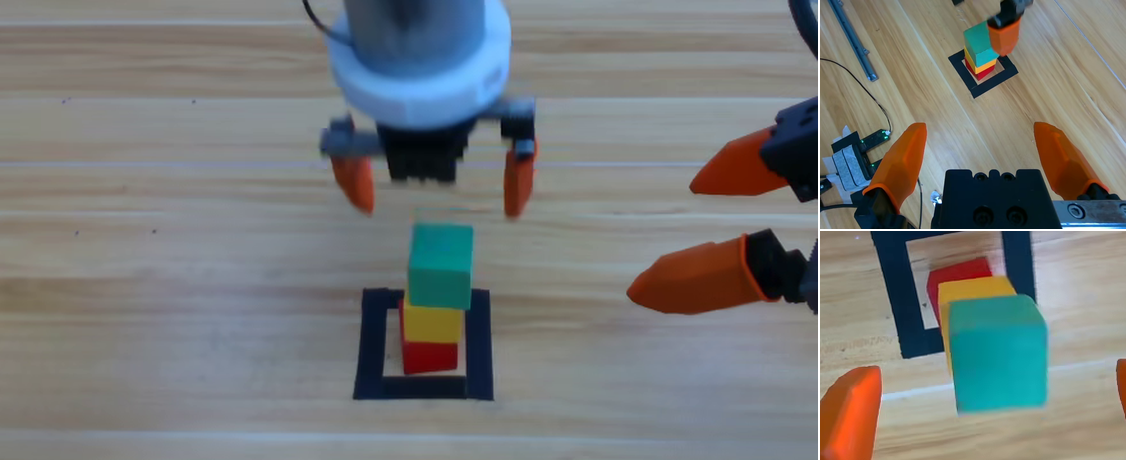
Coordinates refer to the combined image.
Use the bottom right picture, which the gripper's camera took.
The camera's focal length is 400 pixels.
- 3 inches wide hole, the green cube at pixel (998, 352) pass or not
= Yes
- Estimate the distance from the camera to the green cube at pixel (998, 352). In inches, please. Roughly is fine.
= 6
